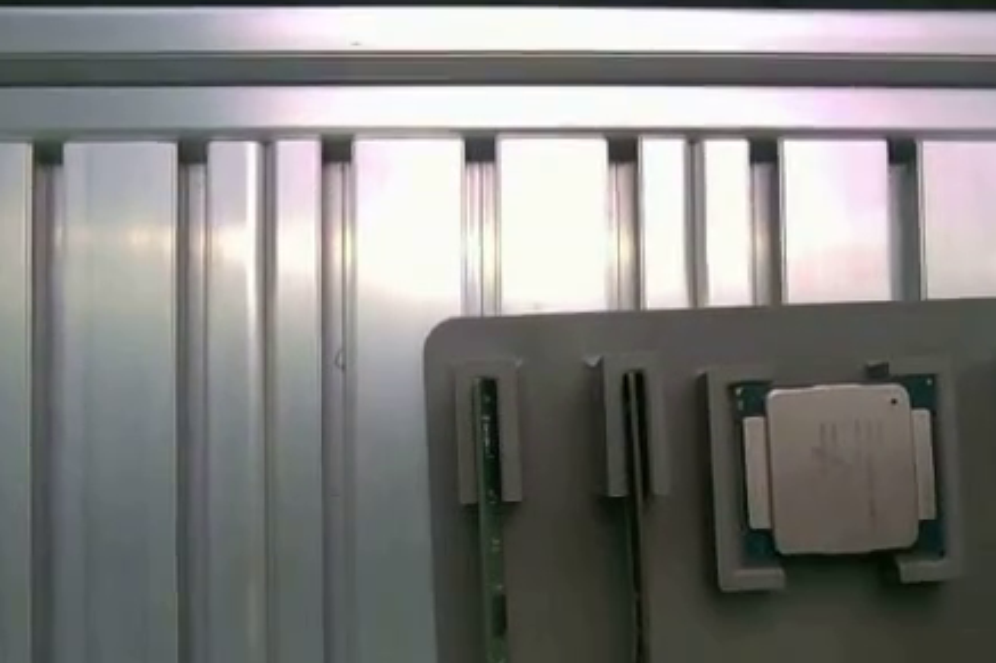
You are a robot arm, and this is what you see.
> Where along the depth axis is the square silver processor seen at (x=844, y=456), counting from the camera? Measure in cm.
Maybe 22.7 cm.
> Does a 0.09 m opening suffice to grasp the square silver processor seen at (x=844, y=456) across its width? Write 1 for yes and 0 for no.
1
